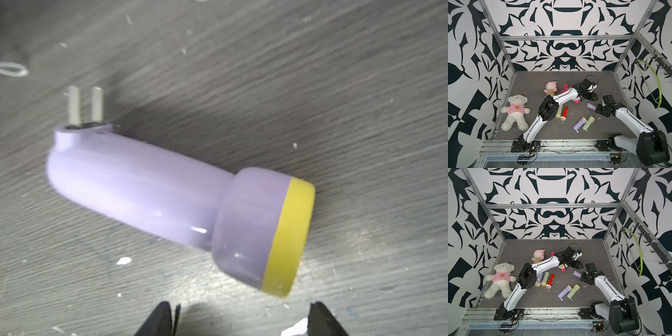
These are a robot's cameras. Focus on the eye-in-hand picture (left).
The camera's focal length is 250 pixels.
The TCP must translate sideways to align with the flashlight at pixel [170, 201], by 32 millimeters to the left.
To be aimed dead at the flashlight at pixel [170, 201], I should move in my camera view up.
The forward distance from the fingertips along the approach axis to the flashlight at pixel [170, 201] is 25 millimeters.
